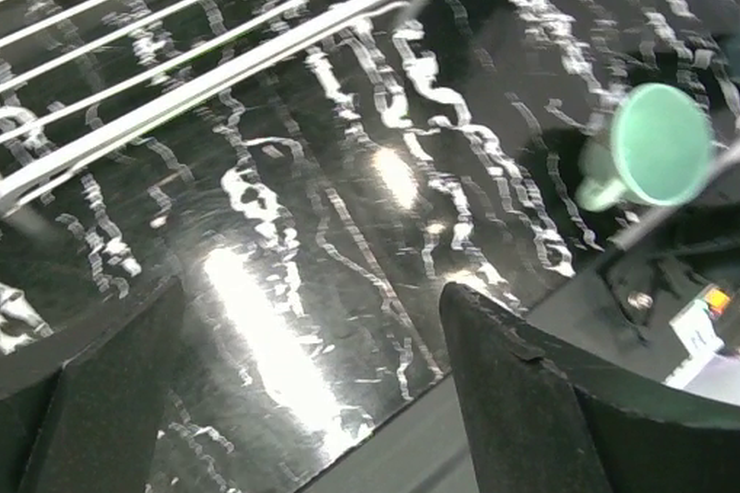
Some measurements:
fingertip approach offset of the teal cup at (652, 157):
0.25 m.
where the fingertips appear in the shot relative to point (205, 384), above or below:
Above.
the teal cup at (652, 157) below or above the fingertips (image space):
Above.
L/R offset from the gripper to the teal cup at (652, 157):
Right: 0.27 m.
